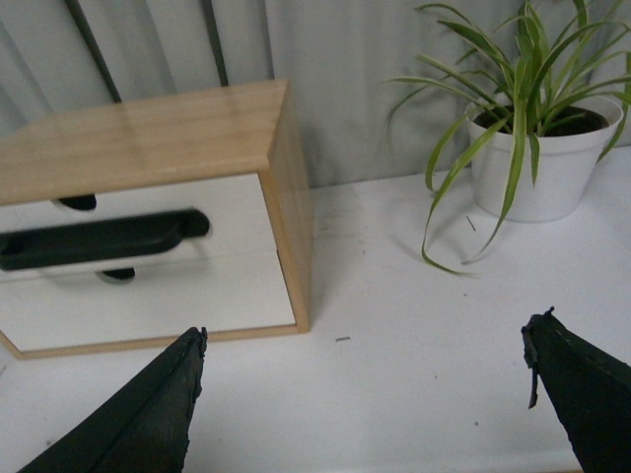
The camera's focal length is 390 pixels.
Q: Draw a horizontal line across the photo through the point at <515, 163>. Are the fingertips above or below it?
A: below
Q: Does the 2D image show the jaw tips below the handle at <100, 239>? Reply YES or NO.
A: YES
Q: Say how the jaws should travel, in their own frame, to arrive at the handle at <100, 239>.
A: 0.19 m left, 0.09 m down and 0.21 m forward
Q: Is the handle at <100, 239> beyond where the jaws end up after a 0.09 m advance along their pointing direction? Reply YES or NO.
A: YES
